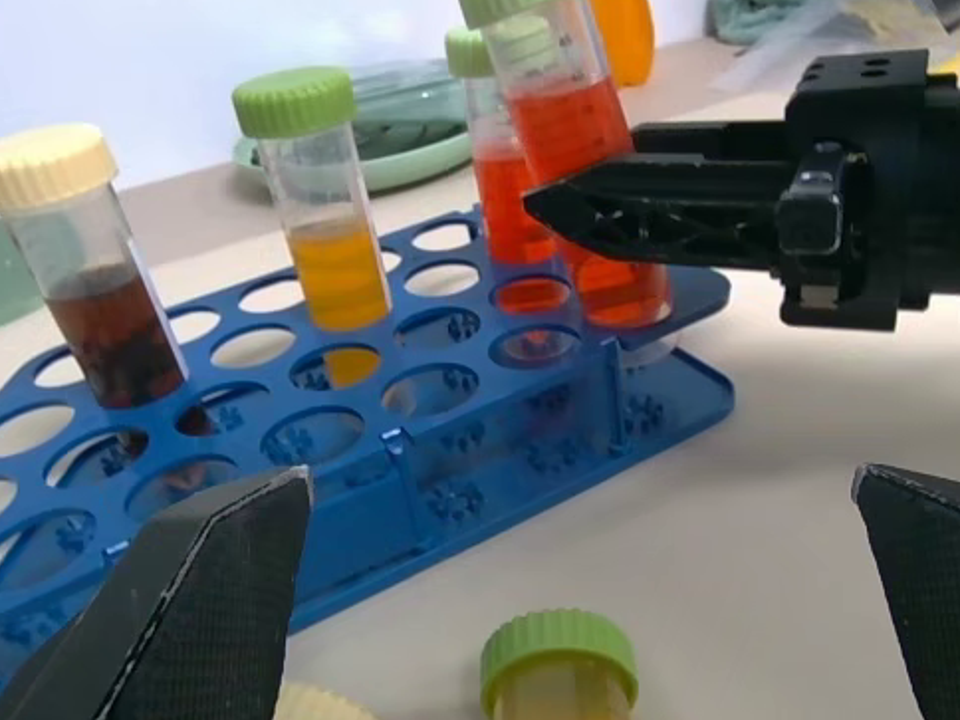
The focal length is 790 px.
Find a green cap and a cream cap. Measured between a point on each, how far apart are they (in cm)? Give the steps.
Green cap: pixel (288, 104), depth ≈ 21.4 cm
Cream cap: pixel (32, 169), depth ≈ 19.3 cm
Gap across the image ≈ 6.3 cm
Depth gap = 21.4 - 19.3 = 2.1 cm
Distance = √(gap across the image² + depth gap²) = √(6.3² + 2.1²) = 6.6 cm
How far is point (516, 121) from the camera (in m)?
0.22
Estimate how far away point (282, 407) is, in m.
0.22
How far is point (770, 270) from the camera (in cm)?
19.0
